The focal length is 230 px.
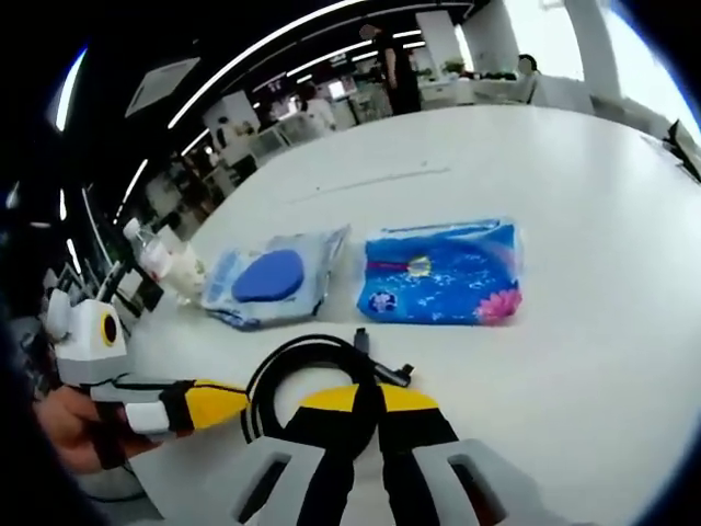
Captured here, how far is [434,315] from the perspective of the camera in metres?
0.16

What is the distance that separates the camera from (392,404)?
0.272 ft

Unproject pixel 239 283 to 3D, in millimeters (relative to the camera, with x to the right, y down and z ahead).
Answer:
(-158, 12, 269)

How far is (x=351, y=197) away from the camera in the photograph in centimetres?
34.1

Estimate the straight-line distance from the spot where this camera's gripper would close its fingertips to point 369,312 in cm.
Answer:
5.9

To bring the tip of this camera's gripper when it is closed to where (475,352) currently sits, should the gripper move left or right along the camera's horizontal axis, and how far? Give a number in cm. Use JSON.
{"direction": "right", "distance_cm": 6.4}

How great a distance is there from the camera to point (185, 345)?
247mm

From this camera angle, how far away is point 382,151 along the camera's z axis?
45.2 cm

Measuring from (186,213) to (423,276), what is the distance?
14.718 feet

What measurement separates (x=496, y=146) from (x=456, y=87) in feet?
8.55

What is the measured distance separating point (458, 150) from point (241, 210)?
1.718 feet

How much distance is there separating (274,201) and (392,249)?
385 mm

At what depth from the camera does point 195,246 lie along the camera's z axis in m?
0.52

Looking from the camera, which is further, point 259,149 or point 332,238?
point 259,149

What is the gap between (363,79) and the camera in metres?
2.25

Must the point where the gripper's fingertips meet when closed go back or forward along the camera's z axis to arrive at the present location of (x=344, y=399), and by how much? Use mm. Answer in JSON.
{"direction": "back", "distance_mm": 41}

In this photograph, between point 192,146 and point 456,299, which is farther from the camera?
point 192,146

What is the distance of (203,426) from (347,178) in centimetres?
42.0

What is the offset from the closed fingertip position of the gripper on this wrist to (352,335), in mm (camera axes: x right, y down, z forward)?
(-19, -6, 52)

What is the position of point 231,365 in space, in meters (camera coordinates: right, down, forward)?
(-0.134, 0.094, 0.198)

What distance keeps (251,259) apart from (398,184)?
0.24m

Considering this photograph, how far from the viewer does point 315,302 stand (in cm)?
19.7

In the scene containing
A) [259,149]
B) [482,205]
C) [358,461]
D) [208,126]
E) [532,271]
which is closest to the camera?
[358,461]

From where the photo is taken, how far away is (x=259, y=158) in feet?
7.43

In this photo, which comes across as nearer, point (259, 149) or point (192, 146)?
point (259, 149)

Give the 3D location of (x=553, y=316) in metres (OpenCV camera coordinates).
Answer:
(0.139, 0.031, 0.125)

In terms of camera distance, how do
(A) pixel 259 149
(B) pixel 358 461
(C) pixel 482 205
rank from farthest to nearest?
(A) pixel 259 149 → (C) pixel 482 205 → (B) pixel 358 461
